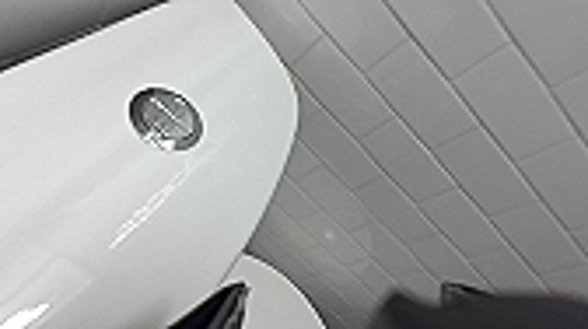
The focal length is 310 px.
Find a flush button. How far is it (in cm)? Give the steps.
Pixel: (166, 117)
Endpoints: (131, 119), (201, 119)
Size in pixels = 201 - 131 = 70 px
Actual size ≈ 5.6 cm
Distance from the camera = focal length × actual size / size in pixels = 310 × 5.6 / 70 = 24.8 cm
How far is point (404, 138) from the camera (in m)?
0.46
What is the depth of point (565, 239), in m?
0.47
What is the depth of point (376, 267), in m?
0.67
